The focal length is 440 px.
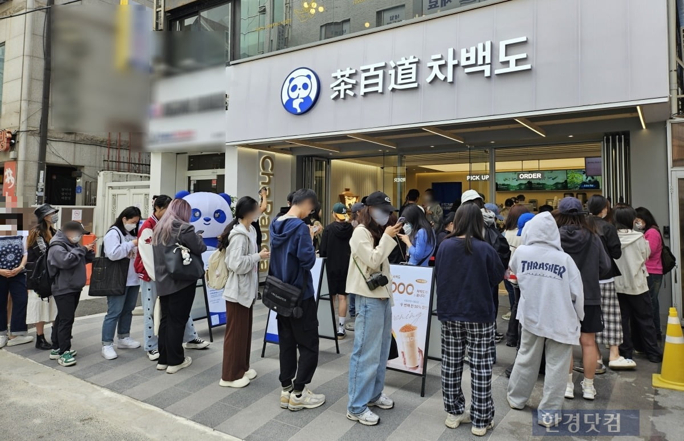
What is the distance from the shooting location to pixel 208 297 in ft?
20.7

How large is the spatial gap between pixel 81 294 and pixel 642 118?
35.7ft

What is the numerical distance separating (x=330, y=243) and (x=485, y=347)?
9.42 ft

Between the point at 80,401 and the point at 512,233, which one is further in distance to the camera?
the point at 512,233

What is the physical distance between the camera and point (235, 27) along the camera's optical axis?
11312 millimetres

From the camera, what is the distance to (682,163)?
21.1 feet

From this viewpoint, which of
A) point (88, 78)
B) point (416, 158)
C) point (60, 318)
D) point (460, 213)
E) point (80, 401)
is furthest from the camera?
point (416, 158)

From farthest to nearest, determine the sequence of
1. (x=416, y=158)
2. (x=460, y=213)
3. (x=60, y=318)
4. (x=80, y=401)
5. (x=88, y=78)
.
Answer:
(x=416, y=158), (x=88, y=78), (x=60, y=318), (x=80, y=401), (x=460, y=213)

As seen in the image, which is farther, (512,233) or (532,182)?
(532,182)

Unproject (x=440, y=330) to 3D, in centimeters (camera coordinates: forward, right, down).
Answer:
(484, 108, 121)

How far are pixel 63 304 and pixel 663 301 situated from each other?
822 centimetres

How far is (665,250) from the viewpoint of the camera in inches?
219

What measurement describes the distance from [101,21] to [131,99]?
1.71m

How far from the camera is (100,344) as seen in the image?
596 cm

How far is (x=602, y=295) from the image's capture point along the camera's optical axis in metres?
4.80

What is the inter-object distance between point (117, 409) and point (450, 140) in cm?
728

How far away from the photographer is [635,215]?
5.14 meters

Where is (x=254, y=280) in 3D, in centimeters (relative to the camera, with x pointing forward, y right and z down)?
(446, -88, 61)

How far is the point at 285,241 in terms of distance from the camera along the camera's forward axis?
3791mm

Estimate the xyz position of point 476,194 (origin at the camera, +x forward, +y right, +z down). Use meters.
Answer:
(5.03, 1.53, -0.30)

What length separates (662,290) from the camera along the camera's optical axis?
670 cm

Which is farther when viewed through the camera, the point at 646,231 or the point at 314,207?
the point at 646,231

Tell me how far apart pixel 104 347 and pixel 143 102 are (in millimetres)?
4248
